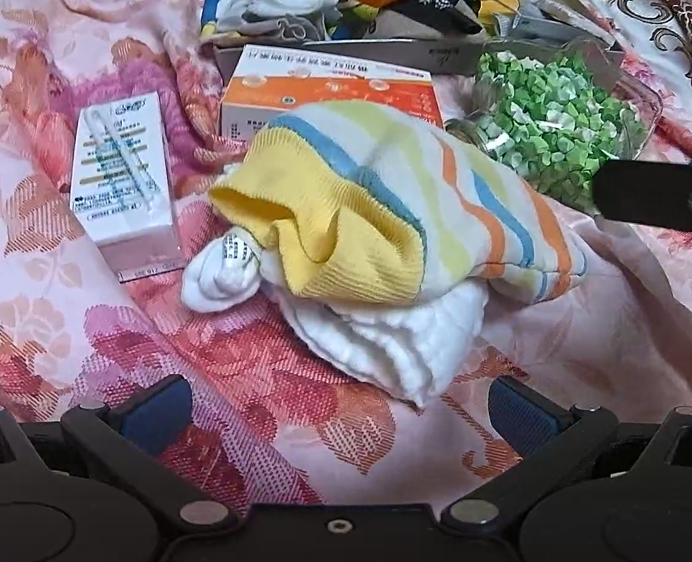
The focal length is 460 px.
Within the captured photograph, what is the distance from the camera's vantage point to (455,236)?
162 mm

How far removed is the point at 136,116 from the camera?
9.27 inches

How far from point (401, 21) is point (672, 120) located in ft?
0.879

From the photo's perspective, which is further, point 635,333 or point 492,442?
point 635,333

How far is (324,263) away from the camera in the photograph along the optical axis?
15.7cm

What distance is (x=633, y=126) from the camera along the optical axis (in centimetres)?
27.1

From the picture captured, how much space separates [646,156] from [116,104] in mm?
385

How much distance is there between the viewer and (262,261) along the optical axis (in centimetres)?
17.3

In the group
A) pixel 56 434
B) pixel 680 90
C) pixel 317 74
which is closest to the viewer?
pixel 56 434

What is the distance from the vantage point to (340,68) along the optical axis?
0.270 metres

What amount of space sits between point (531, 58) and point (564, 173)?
0.327ft

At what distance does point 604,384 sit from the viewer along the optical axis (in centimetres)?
20.5

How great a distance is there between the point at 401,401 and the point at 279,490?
62 millimetres

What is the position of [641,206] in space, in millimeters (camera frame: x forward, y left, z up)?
(113, -86, 21)

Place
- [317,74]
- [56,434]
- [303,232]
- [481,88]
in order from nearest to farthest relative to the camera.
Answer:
[56,434]
[303,232]
[317,74]
[481,88]

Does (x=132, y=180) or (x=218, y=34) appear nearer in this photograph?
(x=132, y=180)

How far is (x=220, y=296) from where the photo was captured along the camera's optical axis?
0.574 ft

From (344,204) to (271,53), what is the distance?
0.170 m

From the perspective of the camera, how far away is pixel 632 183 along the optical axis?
0.114 metres

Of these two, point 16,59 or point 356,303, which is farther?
point 16,59

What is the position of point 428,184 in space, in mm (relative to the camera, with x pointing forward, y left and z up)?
(167, -30, 35)

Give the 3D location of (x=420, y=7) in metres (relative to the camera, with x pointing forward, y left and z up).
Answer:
(0.304, -0.058, 0.208)

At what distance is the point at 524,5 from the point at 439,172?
11.37 inches
